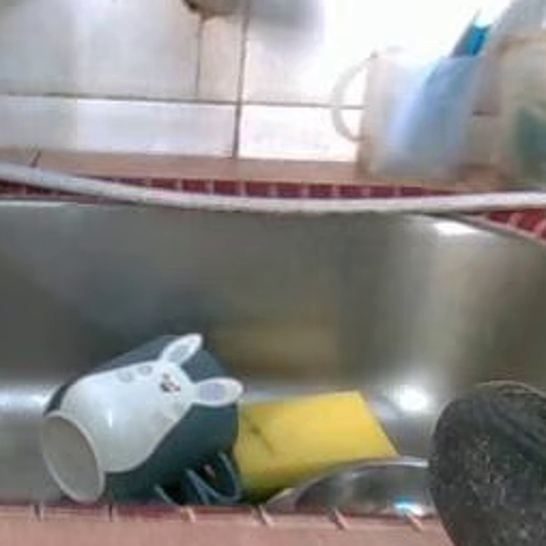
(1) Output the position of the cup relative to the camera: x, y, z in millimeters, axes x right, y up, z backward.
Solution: (-8, -39, -465)
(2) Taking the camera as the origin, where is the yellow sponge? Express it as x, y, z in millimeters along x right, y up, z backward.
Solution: (92, -52, -519)
